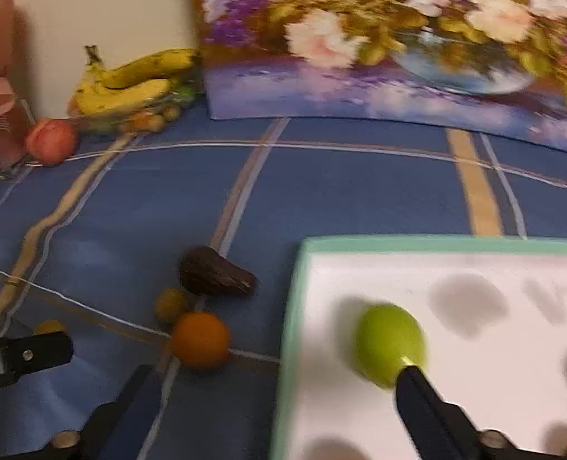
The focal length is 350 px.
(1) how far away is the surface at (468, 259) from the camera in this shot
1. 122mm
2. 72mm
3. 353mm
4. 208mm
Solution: 4. 208mm
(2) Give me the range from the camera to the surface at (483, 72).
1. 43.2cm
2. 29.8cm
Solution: 2. 29.8cm
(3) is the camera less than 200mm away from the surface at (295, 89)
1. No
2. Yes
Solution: 1. No
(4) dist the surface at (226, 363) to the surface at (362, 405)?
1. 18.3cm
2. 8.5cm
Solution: 2. 8.5cm
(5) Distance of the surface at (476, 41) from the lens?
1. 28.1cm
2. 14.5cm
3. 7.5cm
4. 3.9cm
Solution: 1. 28.1cm
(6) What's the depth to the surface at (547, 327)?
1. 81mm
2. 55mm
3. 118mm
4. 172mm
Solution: 4. 172mm
